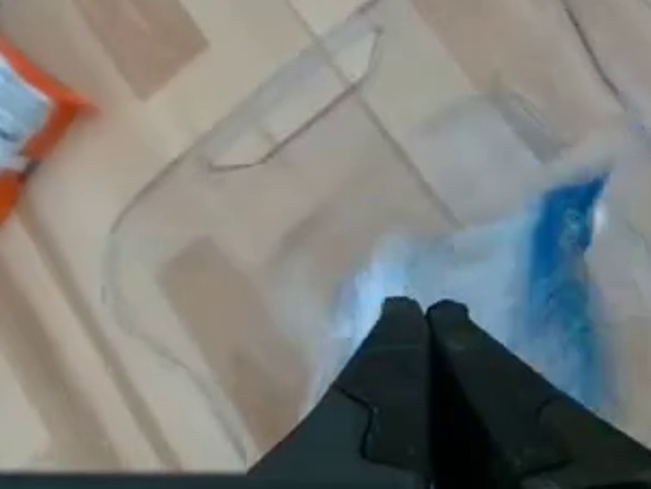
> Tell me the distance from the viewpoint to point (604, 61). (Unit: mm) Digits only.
272
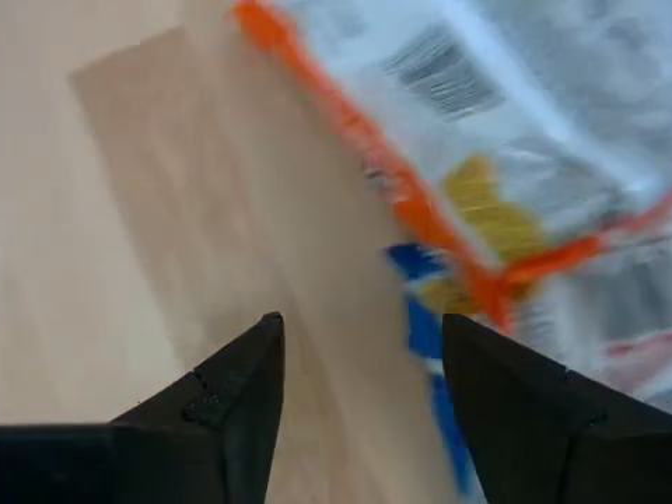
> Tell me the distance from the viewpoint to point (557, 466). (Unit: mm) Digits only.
63
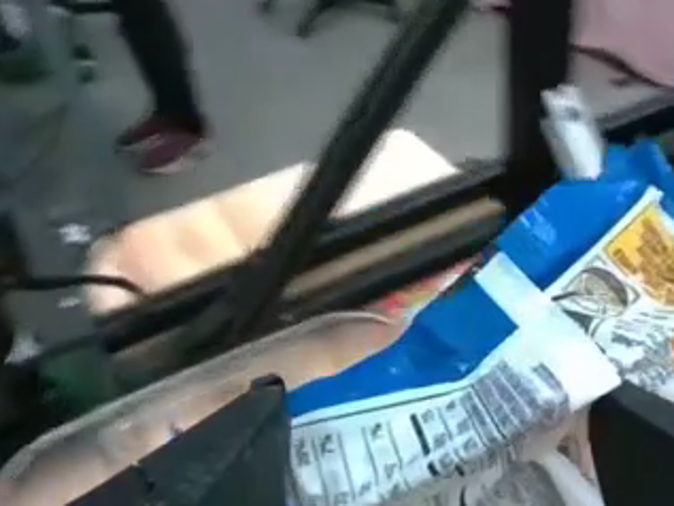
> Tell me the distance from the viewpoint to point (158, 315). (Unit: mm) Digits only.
353
